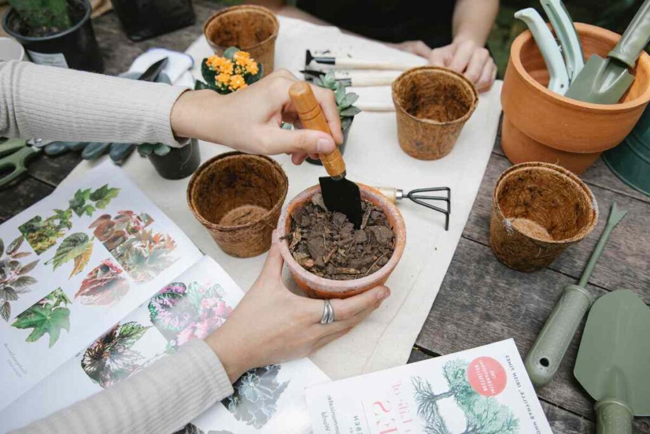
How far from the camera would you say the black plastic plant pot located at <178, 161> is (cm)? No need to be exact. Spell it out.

Sixty-seven centimetres

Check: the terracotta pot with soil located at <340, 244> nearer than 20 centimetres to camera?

No

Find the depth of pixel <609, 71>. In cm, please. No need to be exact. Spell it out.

Sixty-one centimetres

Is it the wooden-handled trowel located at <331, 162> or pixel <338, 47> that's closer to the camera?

The wooden-handled trowel located at <331, 162>

